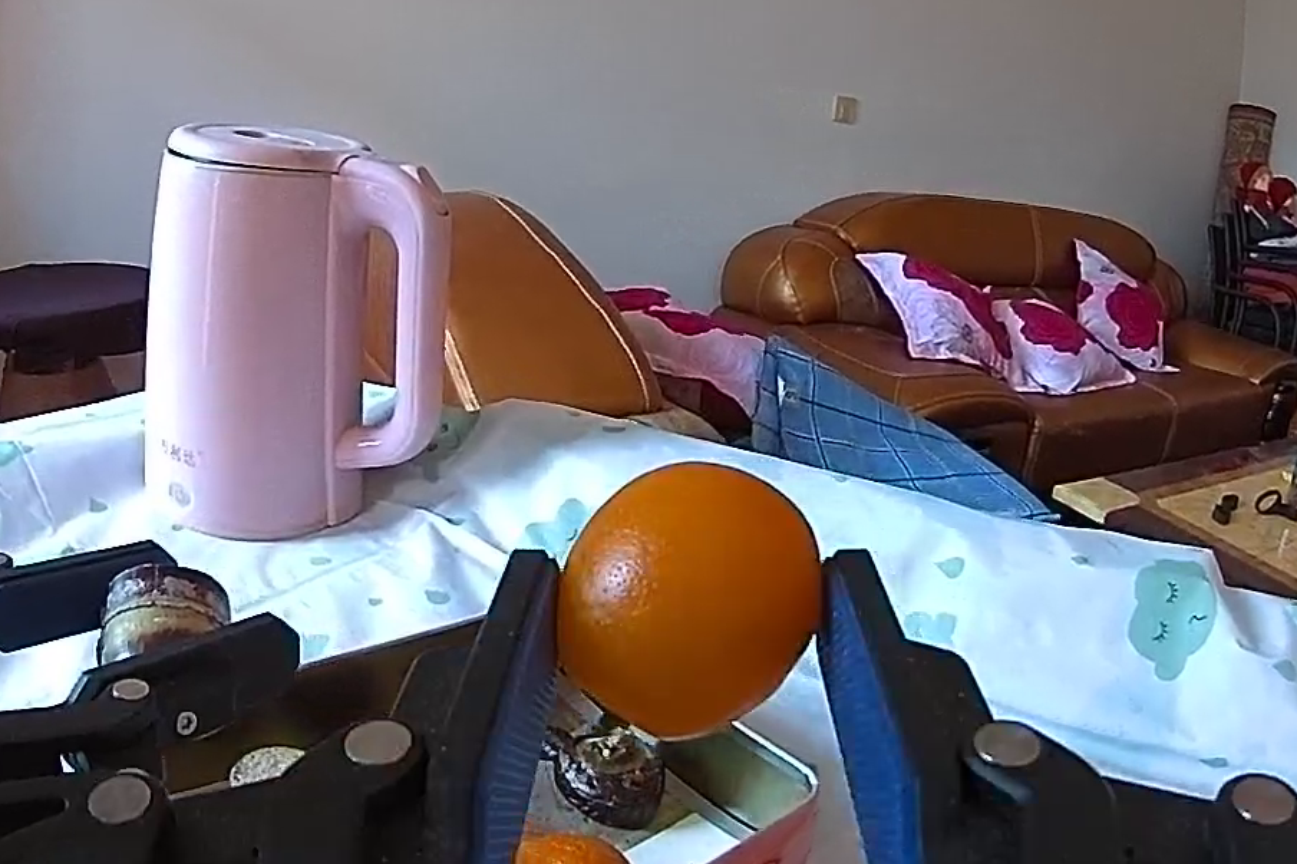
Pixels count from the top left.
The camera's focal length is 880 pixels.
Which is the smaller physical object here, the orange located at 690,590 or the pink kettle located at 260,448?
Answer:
the orange
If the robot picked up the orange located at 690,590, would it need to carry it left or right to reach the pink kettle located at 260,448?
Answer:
left
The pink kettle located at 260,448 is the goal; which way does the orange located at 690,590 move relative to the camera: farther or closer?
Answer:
farther
